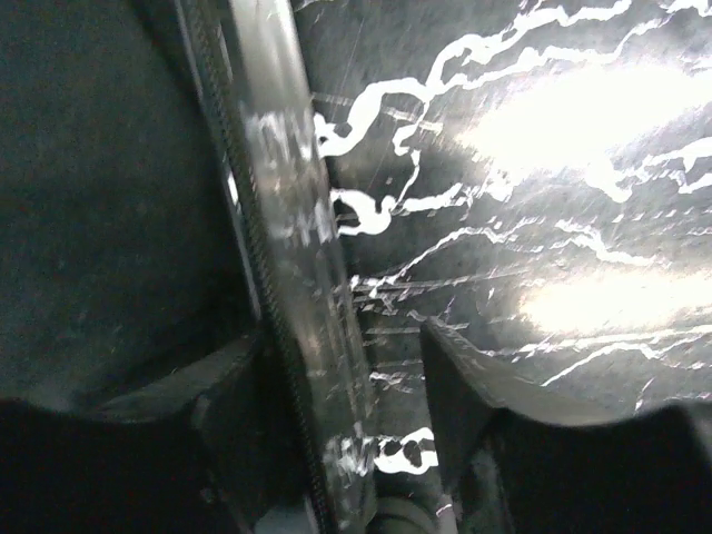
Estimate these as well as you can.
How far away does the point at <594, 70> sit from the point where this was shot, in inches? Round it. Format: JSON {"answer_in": 7}
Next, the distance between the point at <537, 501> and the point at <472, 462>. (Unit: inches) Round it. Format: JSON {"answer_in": 1}
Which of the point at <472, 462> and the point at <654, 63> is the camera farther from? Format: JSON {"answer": "point at <654, 63>"}
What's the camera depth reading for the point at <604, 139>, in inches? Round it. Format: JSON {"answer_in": 7}
